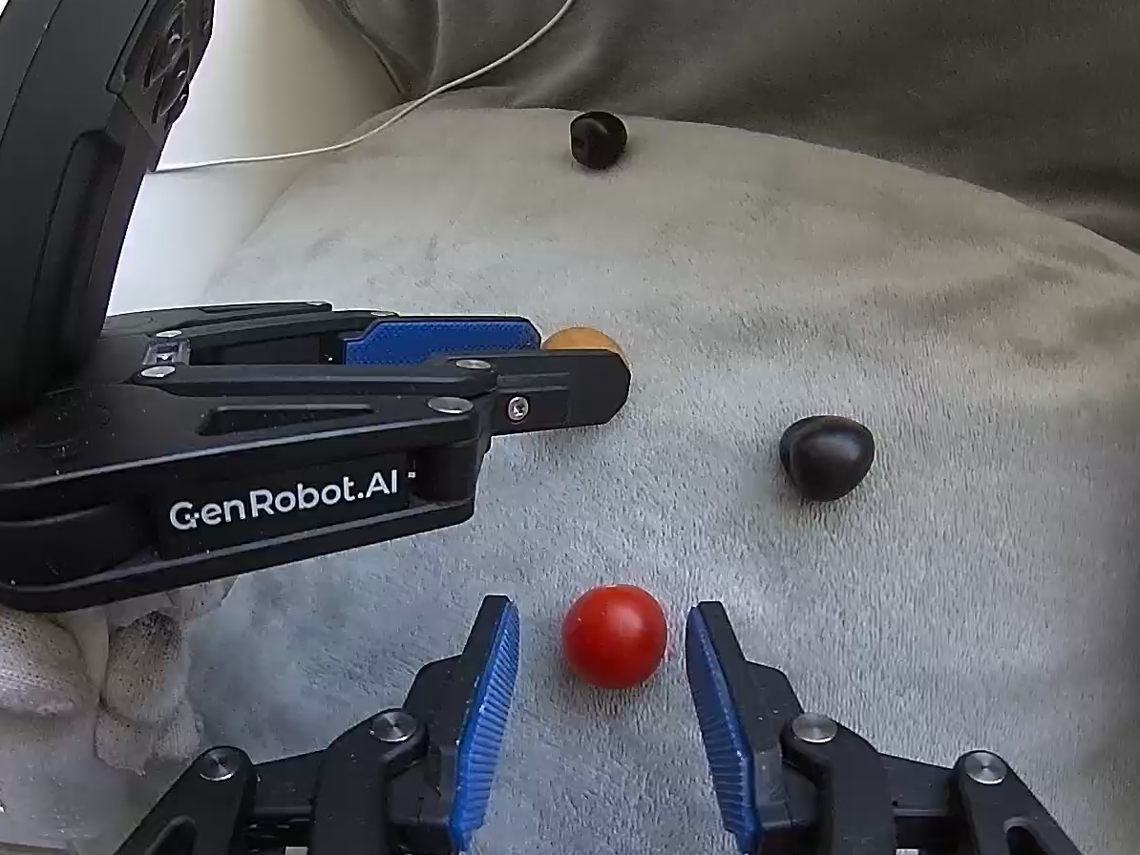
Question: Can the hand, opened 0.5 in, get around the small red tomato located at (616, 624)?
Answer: no

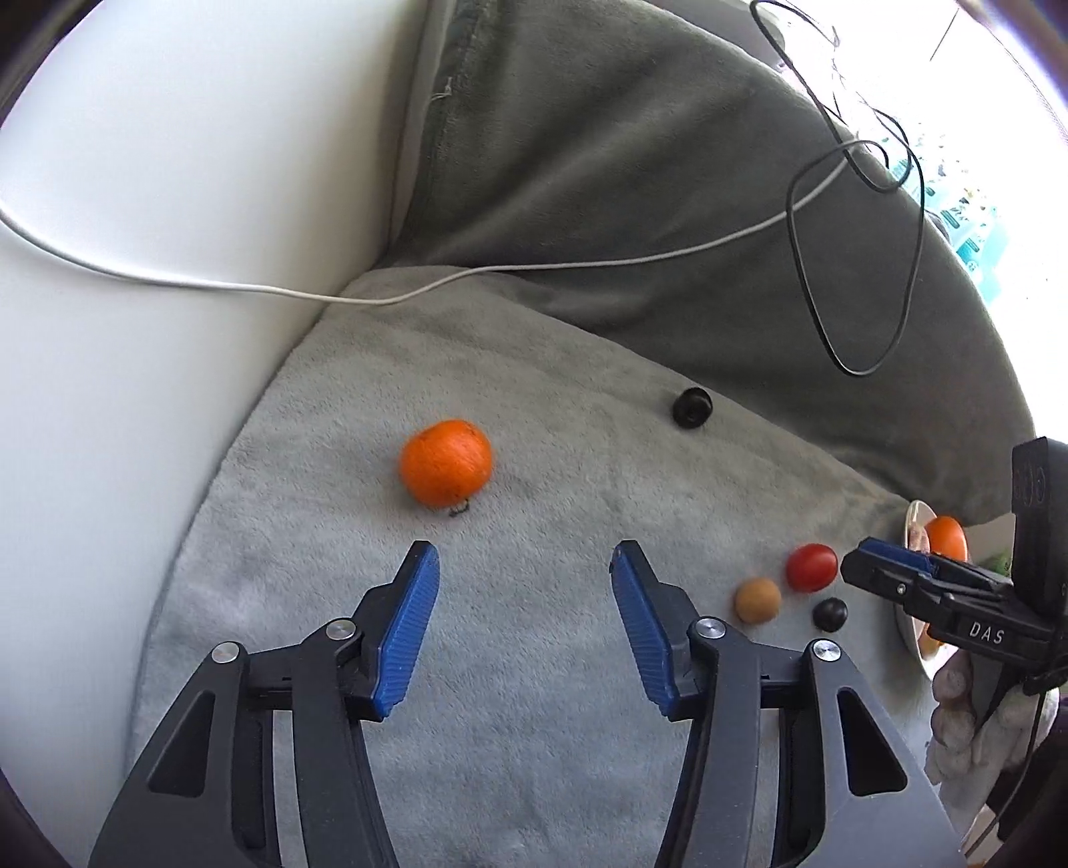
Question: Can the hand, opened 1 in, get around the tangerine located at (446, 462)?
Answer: no

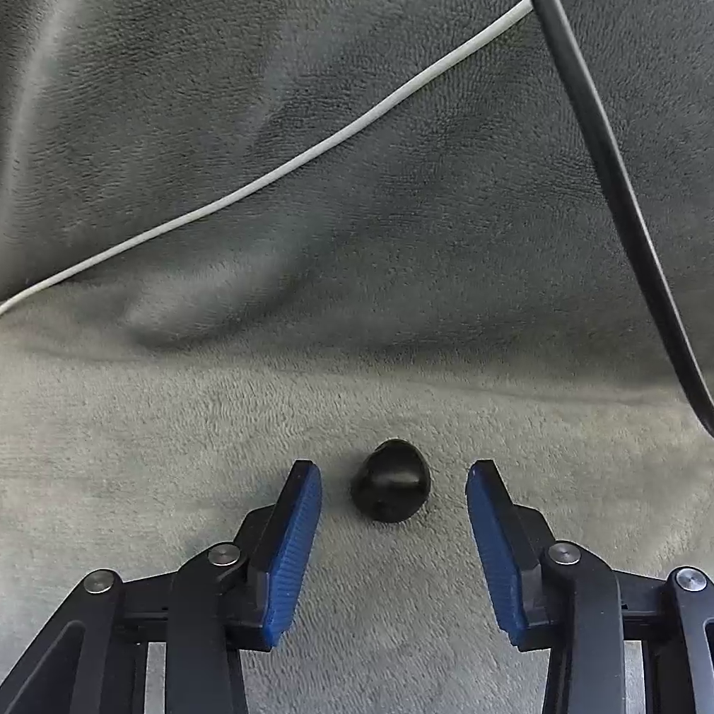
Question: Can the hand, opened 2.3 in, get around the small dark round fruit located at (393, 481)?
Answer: yes

